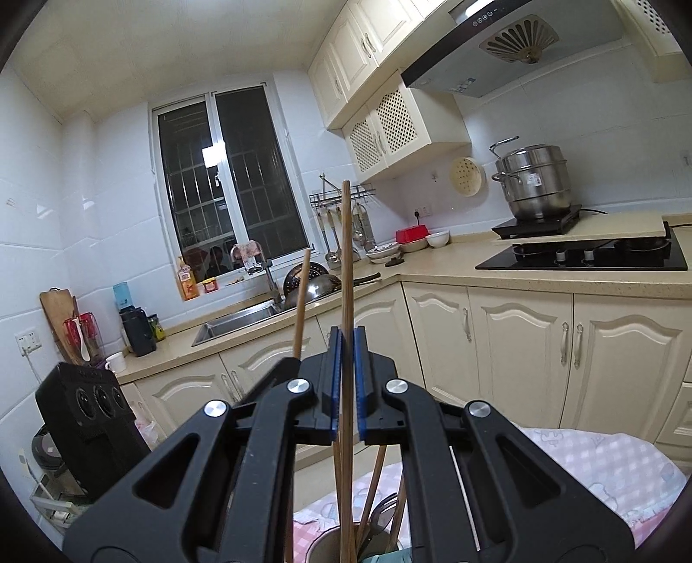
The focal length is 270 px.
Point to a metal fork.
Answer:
(383, 509)

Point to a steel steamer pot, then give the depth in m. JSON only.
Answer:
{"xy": [534, 182], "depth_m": 0.691}

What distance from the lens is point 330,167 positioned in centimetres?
171.1

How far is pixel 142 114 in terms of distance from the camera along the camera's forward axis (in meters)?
1.167

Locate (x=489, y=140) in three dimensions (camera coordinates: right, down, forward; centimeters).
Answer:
(71.6, -64.1, 110.8)

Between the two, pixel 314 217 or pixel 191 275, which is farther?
pixel 314 217

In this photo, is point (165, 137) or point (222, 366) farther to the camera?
point (165, 137)

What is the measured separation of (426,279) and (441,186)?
0.770 meters

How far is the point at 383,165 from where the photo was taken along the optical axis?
148.0 cm

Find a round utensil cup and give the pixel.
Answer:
(327,547)

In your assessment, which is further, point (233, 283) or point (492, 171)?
point (233, 283)

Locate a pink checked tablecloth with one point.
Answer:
(606, 464)

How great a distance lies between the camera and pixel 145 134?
119.6 cm

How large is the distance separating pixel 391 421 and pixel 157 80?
210.5 cm

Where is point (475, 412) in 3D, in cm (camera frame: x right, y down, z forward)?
(3.8, 4.4, 6.5)

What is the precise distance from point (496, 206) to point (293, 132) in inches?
52.89

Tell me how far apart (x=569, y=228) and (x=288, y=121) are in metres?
1.708

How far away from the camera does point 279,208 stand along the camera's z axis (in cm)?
167.4

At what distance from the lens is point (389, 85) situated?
1152mm

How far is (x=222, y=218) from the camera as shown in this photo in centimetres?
153.1

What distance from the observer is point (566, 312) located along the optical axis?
1.735ft

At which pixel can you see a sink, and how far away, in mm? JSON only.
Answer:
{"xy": [238, 318], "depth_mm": 1256}
